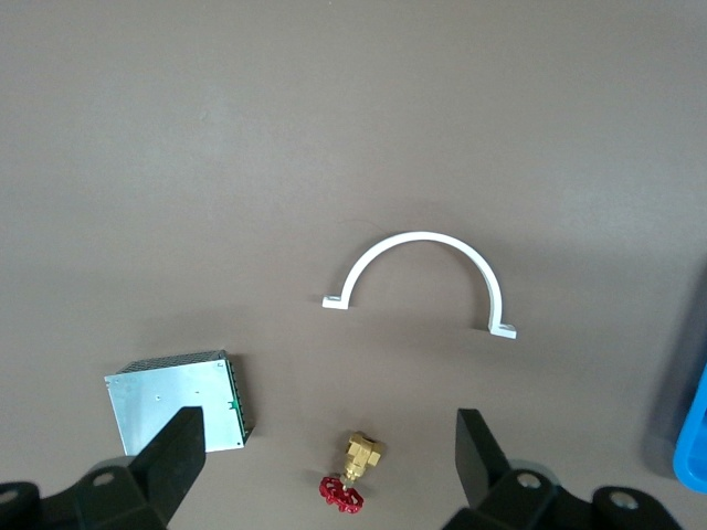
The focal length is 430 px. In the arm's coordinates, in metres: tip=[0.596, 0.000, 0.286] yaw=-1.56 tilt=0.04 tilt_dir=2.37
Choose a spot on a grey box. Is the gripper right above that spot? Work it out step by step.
Grey box: pixel (150, 389)
Spot straight below the gripper: (355, 296)
Offset right in the image: about -0.210 m
Offset up in the image: about -0.089 m
Image right, in the arm's axes = (cos(yaw), sin(yaw)) = (cos(-1.56), sin(-1.56)) = (0.011, -1.000)
Image up, in the arm's axes = (-sin(yaw), cos(yaw)) = (1.000, 0.011)
Move = offset right * image right + offset up * image up = -0.210 * (0.011, -1.000) + (-0.089) * (1.000, 0.011) = (-0.091, 0.209) m
Target = tip + move = (0.596, 0.000) + (-0.091, 0.209) = (0.505, 0.209) m
Distance to move = sqrt((-0.091)^2 + 0.209^2) = 0.228 m
Lined up (within 0.02 m)? 0.228 >= 0.02, so no
